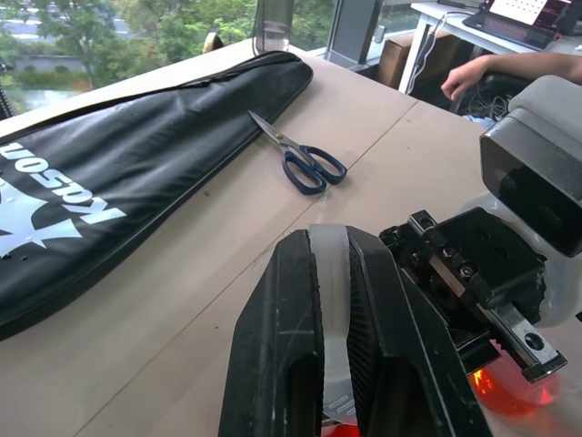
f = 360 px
* **viewer distance to pixel (369, 218):** 410 millimeters
* **closer: the long black bag @ (109, 192) or pixel (376, 328):** pixel (376, 328)
* **viewer distance to pixel (36, 280):** 283 millimeters
* **range to pixel (319, 99):** 606 millimeters
* **viewer distance to pixel (512, 214):** 151 millimeters
* **pixel (565, 179) depth from viewpoint:** 110 millimeters
* **estimated depth of pixel (201, 362):** 277 millimeters
